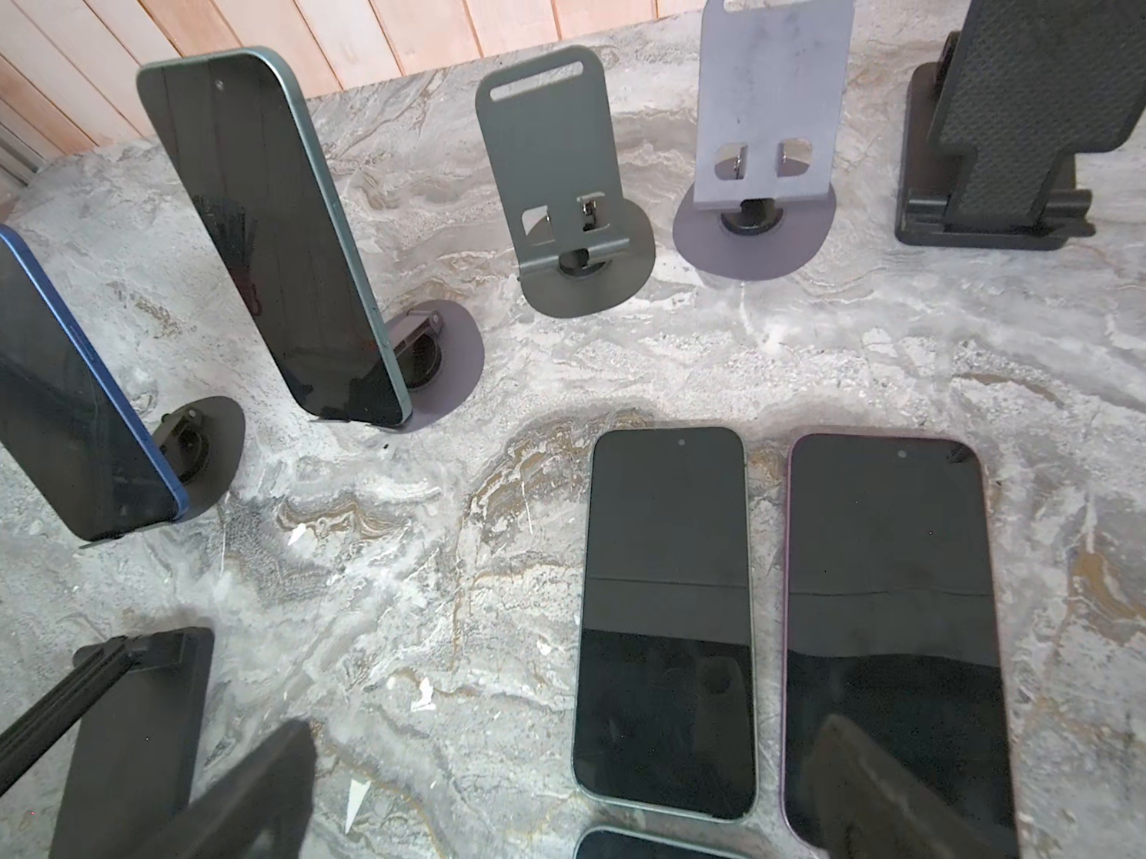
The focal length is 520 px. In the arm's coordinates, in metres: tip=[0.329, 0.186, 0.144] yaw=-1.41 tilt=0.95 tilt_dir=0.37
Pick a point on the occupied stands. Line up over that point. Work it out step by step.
Occupied stands: at (201, 446)
Spot straight below the gripper: (659, 738)
Offset right in the picture ≈ -0.281 m
Offset up in the picture ≈ 0.153 m
Picture right, in the arm's axes = (cos(yaw), sin(yaw)) = (cos(-1.41), sin(-1.41)) = (0.160, -0.987)
Picture up, in the arm's axes = (-sin(yaw), cos(yaw)) = (0.987, 0.160)
Move = offset right × picture right + offset up × picture up = -0.281 × (0.160, -0.987) + 0.153 × (0.987, 0.160) = (0.106, 0.302) m
Goal = tip + move = (0.329, 0.186) + (0.106, 0.302) = (0.435, 0.488) m
Length of the move = √(0.106² + 0.302²) = 0.320 m
Lined up before moving (within 0.02 m)? 0.320 ≥ 0.02, so no
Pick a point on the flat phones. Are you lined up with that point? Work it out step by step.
Flat phones: at (665, 623)
Spot straight below the gripper: (659, 738)
Offset right in the picture ≈ 0.006 m
Offset up in the picture ≈ 0.041 m
Picture right, in the arm's axes = (cos(yaw), sin(yaw)) = (cos(-1.41), sin(-1.41)) = (0.160, -0.987)
Picture up, in the arm's axes = (-sin(yaw), cos(yaw)) = (0.987, 0.160)
Move = offset right × picture right + offset up × picture up = 0.006 × (0.160, -0.987) + 0.041 × (0.987, 0.160) = (0.041, 0.001) m
Goal = tip + move = (0.329, 0.186) + (0.041, 0.001) = (0.370, 0.187) m
Length of the move = √(0.041² + 0.001²) = 0.041 m
Lined up (within 0.02 m)? 0.041 ≥ 0.02, so no
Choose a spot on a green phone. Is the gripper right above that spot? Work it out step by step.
Green phone: at (275, 241)
Spot straight below the gripper: (659, 738)
Offset right in the picture ≈ -0.135 m
Offset up in the picture ≈ 0.174 m
Picture right, in the arm's axes = (cos(yaw), sin(yaw)) = (cos(-1.41), sin(-1.41)) = (0.160, -0.987)
Picture up, in the arm's axes = (-sin(yaw), cos(yaw)) = (0.987, 0.160)
Move = offset right × picture right + offset up × picture up = -0.135 × (0.160, -0.987) + 0.174 × (0.987, 0.160) = (0.150, 0.161) m
Goal = tip + move = (0.329, 0.186) + (0.150, 0.161) = (0.479, 0.347) m
Length of the move = √(0.150² + 0.161²) = 0.220 m
Lined up (within 0.02 m)? 0.220 ≥ 0.02, so no
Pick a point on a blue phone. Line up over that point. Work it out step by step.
Blue phone: at (27, 384)
Spot straight below the gripper: (659, 738)
Offset right in the picture ≈ -0.290 m
Offset up in the picture ≈ 0.143 m
Picture right, in the arm's axes = (cos(yaw), sin(yaw)) = (cos(-1.41), sin(-1.41)) = (0.160, -0.987)
Picture up, in the arm's axes = (-sin(yaw), cos(yaw)) = (0.987, 0.160)
Move = offset right × picture right + offset up × picture up = -0.290 × (0.160, -0.987) + 0.143 × (0.987, 0.160) = (0.095, 0.309) m
Goal = tip + move = (0.329, 0.186) + (0.095, 0.309) = (0.424, 0.495) m
Length of the move = √(0.095² + 0.309²) = 0.323 m
Lined up before moving (within 0.02 m)? 0.323 ≥ 0.02, so no
